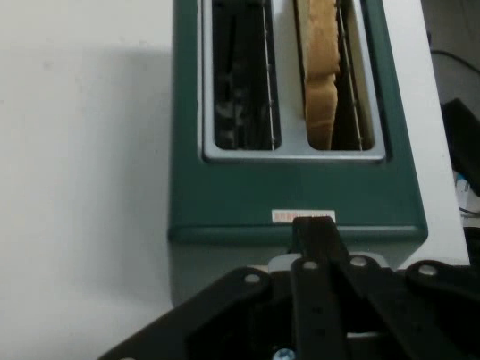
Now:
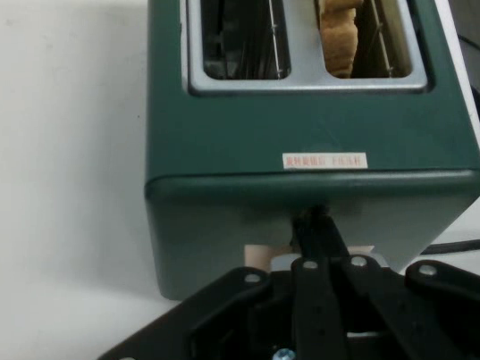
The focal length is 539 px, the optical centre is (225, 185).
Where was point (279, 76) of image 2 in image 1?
[272, 146]
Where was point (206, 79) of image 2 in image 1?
[216, 149]
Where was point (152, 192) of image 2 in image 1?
[173, 237]
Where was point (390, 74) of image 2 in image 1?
[360, 143]
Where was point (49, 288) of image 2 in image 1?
[81, 298]
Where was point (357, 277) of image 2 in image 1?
on the gripper
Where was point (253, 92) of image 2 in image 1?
[251, 160]
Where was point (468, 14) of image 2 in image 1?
[466, 36]
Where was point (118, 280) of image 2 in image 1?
[138, 293]
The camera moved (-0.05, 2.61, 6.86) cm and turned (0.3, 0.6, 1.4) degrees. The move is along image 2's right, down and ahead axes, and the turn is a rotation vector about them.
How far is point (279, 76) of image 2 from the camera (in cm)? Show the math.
In image 1: (272, 146)
Lens distortion: small
Corrected for the turn = (272, 146) rotated by (-0.3, -0.6, -1.4) degrees = (265, 148)
Parallax in y = 148 - 76 = 72 px
Pixels from centre = 148 - 185 = -37 px
Depth = (focal length * move down - pixels from centre * move ahead) / parallax = (539 * 2.61 - (-37) * 6.86) / 72 = (1406.79 - (-253.82)) / 72 = 1660.61 / 72 = 23.1 cm
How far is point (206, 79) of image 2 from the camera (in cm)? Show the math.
In image 1: (216, 149)
Lens distortion: small
Corrected for the turn = (216, 149) rotated by (-0.3, -0.6, -1.4) degrees = (210, 152)
Parallax in y = 152 - 79 = 73 px
Pixels from centre = 152 - 185 = -33 px
Depth = (focal length * move down - pixels from centre * move ahead) / parallax = (539 * 2.61 - (-33) * 6.86) / 73 = (1406.79 - (-226.38)) / 73 = 1633.17 / 73 = 22.4 cm
